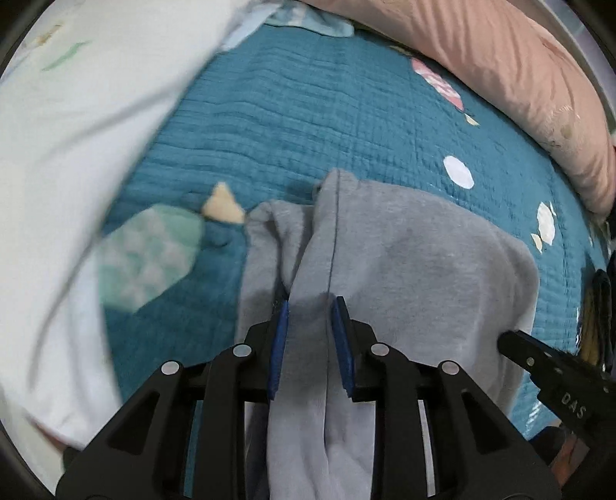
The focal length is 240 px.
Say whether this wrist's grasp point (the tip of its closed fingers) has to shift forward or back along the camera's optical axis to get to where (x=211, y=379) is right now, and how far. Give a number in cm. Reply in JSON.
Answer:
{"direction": "back", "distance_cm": 6.9}

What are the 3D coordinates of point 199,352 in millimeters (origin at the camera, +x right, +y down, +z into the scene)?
(-68, 63, 122)

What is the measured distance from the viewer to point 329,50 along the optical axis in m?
0.22

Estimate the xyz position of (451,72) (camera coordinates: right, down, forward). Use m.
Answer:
(0.234, -0.296, 0.258)

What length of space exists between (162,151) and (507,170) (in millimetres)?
409

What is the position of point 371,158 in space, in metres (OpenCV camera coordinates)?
(0.051, -0.077, 0.185)

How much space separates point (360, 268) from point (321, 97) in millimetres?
169

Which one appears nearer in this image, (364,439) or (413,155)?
(364,439)

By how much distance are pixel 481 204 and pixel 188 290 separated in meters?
0.28

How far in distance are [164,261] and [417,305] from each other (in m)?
0.17

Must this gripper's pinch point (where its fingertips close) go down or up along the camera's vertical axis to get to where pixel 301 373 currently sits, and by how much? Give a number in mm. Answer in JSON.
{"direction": "down", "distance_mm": 29}

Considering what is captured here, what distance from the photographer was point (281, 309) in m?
0.11

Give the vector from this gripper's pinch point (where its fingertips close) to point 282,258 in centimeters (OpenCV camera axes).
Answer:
(-1.7, -2.9, 0.8)

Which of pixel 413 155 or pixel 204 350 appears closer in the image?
pixel 204 350

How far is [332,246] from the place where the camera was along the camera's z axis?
0.13 metres

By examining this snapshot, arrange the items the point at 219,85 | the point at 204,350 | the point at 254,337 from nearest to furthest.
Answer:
the point at 254,337, the point at 204,350, the point at 219,85

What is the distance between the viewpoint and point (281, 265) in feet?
0.45

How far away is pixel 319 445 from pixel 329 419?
0.72 inches

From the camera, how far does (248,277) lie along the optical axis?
138mm

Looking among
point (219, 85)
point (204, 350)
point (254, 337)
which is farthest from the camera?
point (219, 85)

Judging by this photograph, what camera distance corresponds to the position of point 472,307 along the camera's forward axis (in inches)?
5.53

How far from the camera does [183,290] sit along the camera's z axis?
0.13 m

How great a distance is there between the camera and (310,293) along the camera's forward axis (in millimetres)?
125

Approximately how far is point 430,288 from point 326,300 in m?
0.07

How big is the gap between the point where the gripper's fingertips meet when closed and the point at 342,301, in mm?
23

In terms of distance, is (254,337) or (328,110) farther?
(328,110)

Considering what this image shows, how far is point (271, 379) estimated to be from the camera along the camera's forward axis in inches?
2.74
